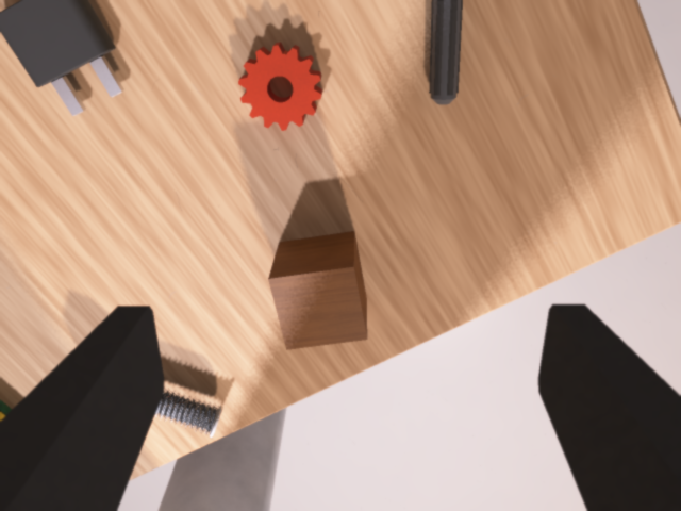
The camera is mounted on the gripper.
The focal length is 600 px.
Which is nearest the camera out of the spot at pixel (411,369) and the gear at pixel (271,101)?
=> The gear at pixel (271,101) is closer.
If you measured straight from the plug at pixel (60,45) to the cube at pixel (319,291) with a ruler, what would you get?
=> Around 162 millimeters, point to point.
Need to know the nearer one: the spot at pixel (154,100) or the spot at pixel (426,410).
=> The spot at pixel (154,100) is in front.
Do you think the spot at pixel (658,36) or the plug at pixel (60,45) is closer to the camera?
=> The plug at pixel (60,45), I think.
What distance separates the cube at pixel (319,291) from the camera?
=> I'd say 290 millimeters.
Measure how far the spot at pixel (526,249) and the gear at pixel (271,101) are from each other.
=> Roughly 154 millimeters.
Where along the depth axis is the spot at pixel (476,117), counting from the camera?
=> Maybe 293 millimeters.
